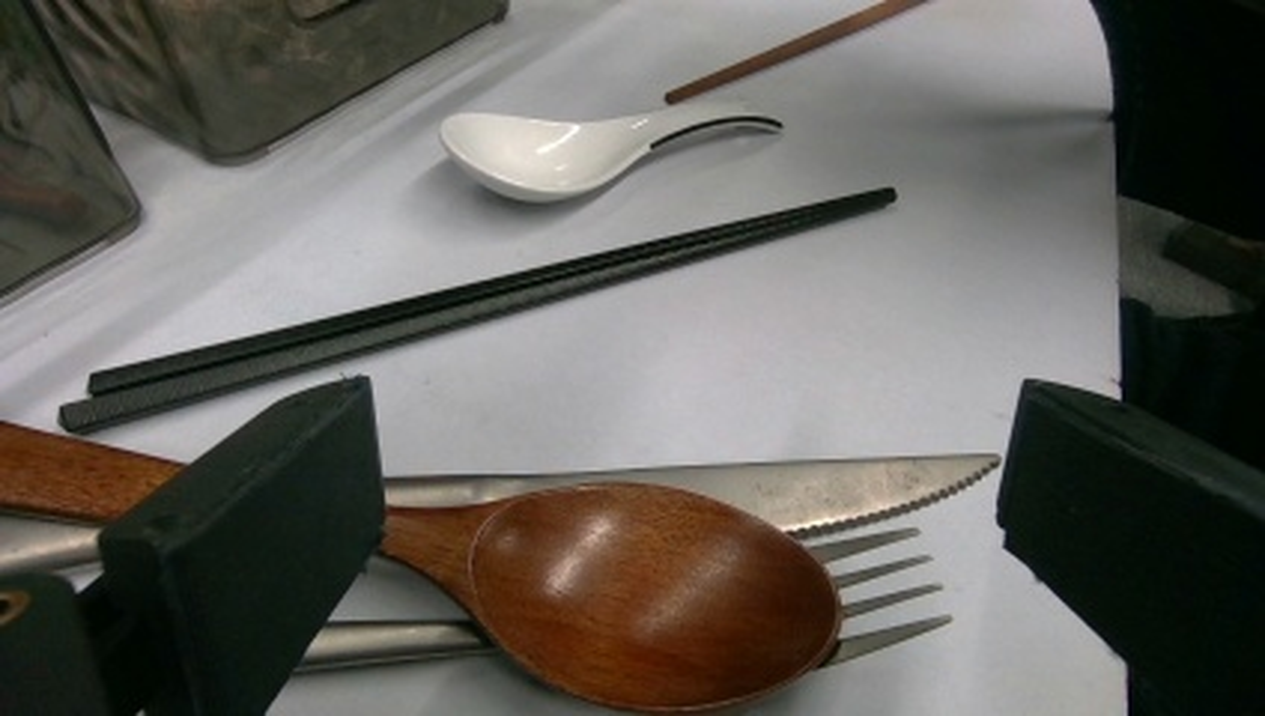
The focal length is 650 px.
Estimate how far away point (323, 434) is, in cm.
7.2
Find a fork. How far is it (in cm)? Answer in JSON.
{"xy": [353, 642], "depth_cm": 11.4}
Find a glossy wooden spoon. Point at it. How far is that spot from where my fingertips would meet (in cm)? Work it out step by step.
Where the fingertips would meet: at (687, 401), depth: about 11.4 cm
Glossy wooden spoon: at (648, 595), depth: about 11.7 cm
Forward = object depth - fingertip depth = 11.7 - 11.4 = 0.3 cm
Right of the fingertips: about -0.7 cm
Down from the fingertips: about 3.5 cm
Total distance = sqrt(forward^2 + right^2 + down^2) = sqrt(0.3^2 + (-0.7)^2 + 3.5^2) = 3.6 cm
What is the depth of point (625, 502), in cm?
12.7
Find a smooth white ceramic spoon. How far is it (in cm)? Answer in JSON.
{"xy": [541, 159], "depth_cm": 20.4}
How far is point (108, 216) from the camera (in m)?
0.17
